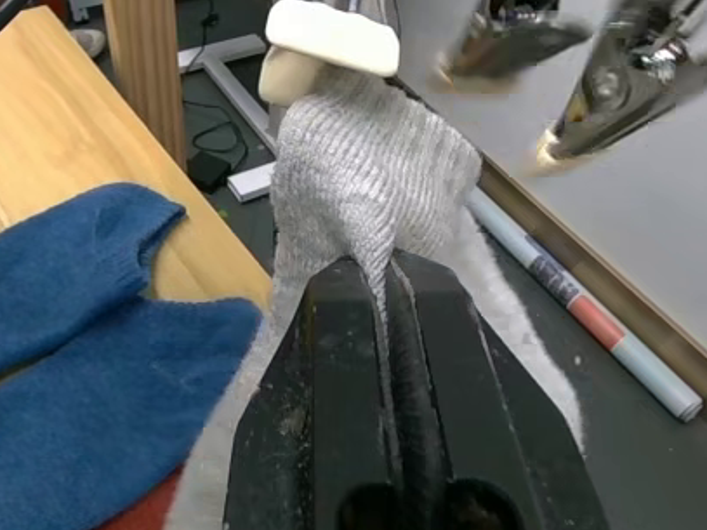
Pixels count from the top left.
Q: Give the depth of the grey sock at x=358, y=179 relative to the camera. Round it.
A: 4 inches
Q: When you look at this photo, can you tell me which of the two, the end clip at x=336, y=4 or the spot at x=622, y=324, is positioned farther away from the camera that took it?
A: the spot at x=622, y=324
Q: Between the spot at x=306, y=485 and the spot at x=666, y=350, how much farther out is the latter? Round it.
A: 46 inches
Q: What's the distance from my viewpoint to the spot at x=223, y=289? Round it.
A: 14 inches
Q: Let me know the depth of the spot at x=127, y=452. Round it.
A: 11 inches
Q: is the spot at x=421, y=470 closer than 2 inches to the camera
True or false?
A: false
